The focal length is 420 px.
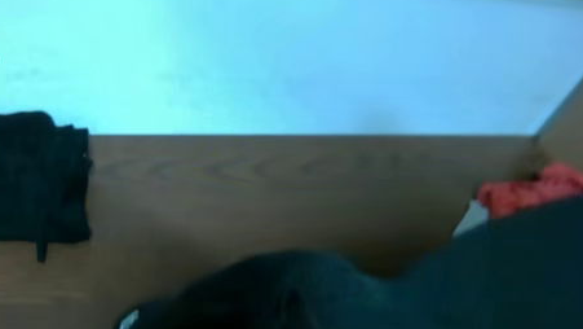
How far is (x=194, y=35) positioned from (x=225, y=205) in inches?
12.13

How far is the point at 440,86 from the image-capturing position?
3.158 ft

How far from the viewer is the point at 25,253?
0.609 meters

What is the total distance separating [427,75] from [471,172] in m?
0.272

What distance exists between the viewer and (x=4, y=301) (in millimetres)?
553

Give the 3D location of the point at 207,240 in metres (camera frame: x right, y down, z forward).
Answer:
(-0.145, 0.129, 0.712)

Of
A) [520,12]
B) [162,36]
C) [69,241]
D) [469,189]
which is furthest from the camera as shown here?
[469,189]

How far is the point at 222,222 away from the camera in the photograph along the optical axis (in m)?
0.747

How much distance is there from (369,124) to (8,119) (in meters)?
0.742

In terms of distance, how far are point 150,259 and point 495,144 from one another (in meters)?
0.932

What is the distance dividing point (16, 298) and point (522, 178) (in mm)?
1091

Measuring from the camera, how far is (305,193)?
2.785ft

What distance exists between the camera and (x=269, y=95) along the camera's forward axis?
85.7 cm

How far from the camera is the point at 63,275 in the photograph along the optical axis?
602 mm

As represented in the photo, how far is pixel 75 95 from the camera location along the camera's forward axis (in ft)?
2.425

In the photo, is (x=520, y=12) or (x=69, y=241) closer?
(x=69, y=241)

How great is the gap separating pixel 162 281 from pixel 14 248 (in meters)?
0.232

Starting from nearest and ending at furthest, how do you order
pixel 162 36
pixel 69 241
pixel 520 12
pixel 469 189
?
pixel 69 241
pixel 162 36
pixel 520 12
pixel 469 189

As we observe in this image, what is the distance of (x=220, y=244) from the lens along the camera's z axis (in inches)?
28.04

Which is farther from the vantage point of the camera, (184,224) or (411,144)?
(411,144)

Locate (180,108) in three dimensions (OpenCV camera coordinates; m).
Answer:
(-0.222, -0.112, 0.821)

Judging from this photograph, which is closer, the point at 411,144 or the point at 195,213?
the point at 195,213

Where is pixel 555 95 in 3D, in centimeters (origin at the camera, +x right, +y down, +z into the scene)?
(65.3, -17.2, 109.0)
